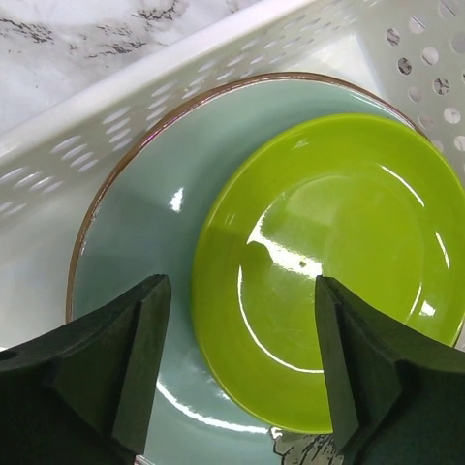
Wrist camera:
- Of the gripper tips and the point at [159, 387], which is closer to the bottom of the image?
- The point at [159, 387] is nearer the bottom of the image than the gripper tips.
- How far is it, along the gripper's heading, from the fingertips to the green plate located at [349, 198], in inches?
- Close to 2.0 in.
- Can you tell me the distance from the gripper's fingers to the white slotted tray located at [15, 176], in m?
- About 0.084 m.
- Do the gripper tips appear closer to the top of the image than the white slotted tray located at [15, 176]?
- No.
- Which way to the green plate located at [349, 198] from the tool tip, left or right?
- right
